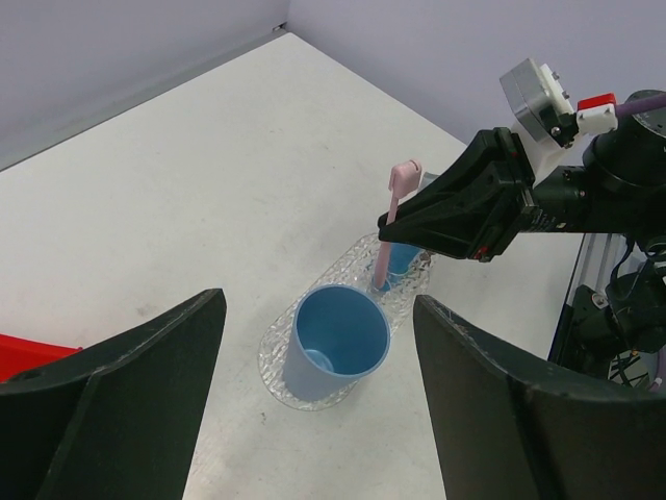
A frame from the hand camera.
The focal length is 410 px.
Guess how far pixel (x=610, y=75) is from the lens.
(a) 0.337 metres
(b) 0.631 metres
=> (b)
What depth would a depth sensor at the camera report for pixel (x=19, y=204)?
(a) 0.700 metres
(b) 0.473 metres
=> (b)
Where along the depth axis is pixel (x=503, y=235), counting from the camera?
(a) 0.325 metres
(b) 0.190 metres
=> (a)
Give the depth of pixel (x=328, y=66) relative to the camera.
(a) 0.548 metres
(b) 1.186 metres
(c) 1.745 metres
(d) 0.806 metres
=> (d)
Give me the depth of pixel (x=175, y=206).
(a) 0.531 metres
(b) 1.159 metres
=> (a)
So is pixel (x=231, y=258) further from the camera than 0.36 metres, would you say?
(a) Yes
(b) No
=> (a)
